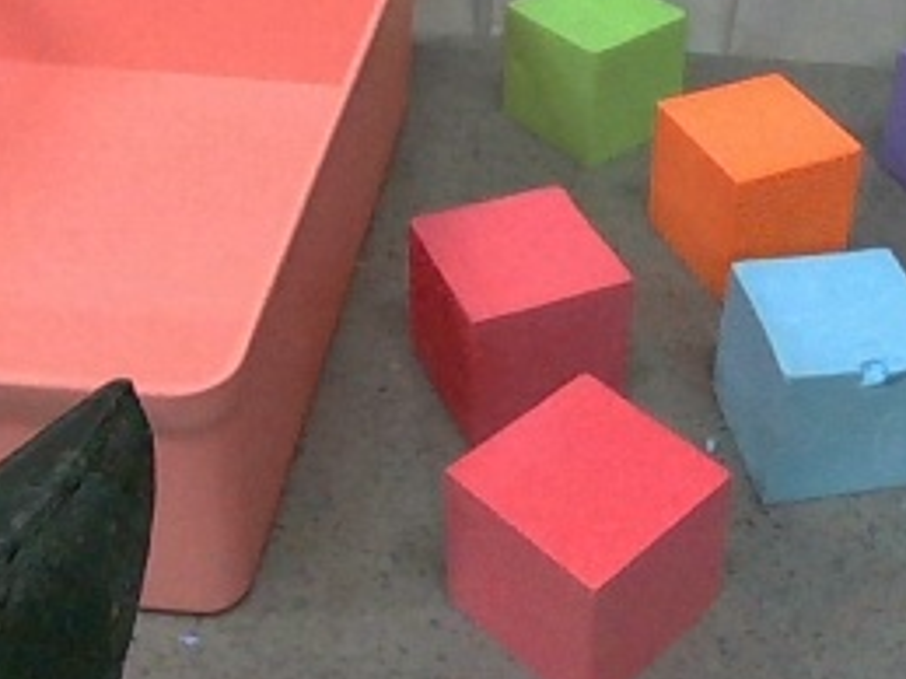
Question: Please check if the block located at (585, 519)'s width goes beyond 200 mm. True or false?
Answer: false

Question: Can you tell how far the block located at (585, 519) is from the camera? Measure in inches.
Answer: 14.9 in

